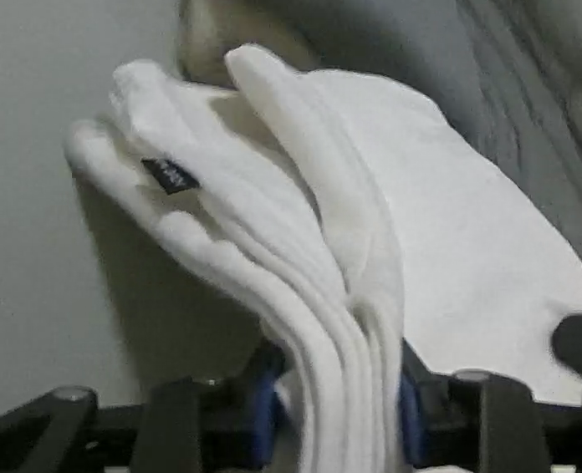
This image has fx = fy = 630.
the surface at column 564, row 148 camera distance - 0.561 m
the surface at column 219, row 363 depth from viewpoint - 0.244 m
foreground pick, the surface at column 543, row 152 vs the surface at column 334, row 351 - the surface at column 334, row 351
